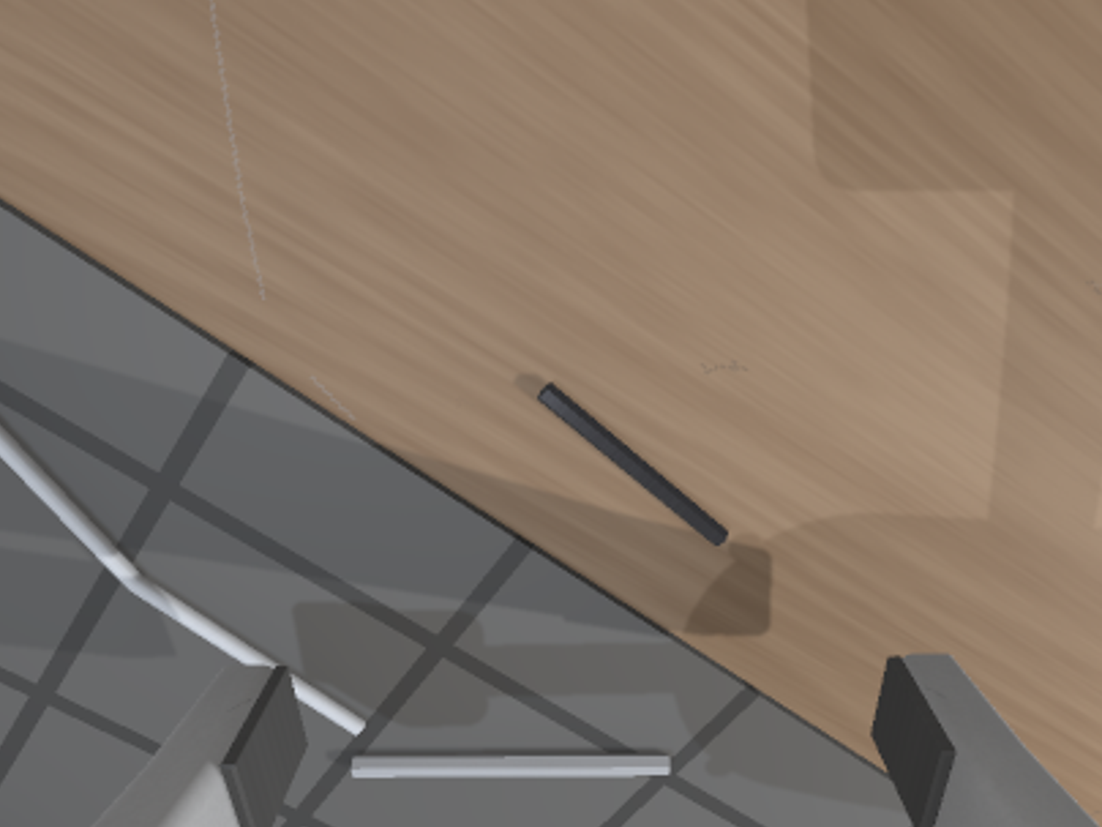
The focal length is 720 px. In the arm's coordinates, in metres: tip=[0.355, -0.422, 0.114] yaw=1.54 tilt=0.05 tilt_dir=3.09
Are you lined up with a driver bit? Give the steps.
Driver bit: at (505, 765)
Spot straight below the gripper: (589, 636)
Offset right in the image ≈ -0.018 m
Offset up in the image ≈ -0.030 m
Image right, in the arm's axes = (cos(yaw), sin(yaw)) = (cos(1.54), sin(1.54)) = (0.031, 1.000)
Image up, in the arm's axes = (-sin(yaw), cos(yaw)) = (-1.000, 0.031)
Move = offset right · image right + offset up · image up = -0.018 · (0.031, 1.000) + (-0.030) · (-1.000, 0.031) = (0.029, -0.019) m
Target = tip + move = (0.355, -0.422) + (0.029, -0.019) = (0.384, -0.441) m
Distance to move = √(0.029² + (-0.019)²) = 0.035 m
Lined up (within 0.02 m)? 0.035 ≥ 0.02, so no
